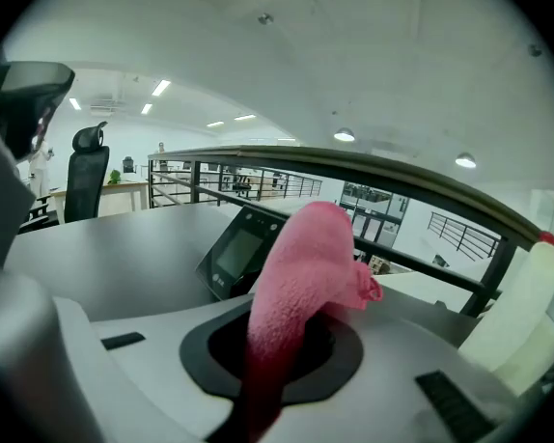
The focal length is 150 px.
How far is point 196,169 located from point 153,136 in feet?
23.803

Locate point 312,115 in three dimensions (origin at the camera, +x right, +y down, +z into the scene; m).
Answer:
(1.136, -3.405, 4.005)

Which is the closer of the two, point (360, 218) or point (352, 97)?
point (352, 97)

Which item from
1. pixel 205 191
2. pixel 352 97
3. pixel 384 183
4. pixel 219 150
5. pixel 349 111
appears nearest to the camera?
pixel 384 183

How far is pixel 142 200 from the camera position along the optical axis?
3.238 feet

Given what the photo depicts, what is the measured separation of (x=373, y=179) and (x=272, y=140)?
6402mm

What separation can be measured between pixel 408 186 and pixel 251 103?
3.284 meters

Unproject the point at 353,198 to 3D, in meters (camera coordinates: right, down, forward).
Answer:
(3.884, -1.173, 6.849)

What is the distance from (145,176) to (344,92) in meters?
7.871

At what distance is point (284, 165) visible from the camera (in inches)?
18.38

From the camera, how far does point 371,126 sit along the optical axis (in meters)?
3.926

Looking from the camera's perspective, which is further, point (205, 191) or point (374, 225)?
point (374, 225)

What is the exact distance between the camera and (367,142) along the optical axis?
4.931m

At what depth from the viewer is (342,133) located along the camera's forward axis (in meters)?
3.008

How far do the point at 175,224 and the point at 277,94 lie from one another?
376.5 cm

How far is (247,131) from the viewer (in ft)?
19.871

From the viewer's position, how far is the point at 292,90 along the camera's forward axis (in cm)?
292.8

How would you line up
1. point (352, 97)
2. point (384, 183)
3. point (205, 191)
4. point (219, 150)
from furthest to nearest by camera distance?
point (352, 97)
point (205, 191)
point (219, 150)
point (384, 183)

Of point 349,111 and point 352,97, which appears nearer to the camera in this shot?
point 352,97

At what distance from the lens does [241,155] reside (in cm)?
55.2

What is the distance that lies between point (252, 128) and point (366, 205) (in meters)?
6.587

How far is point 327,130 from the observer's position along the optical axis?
5.090m

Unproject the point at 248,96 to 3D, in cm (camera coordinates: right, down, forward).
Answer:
(-55.2, -247.1, 231.4)
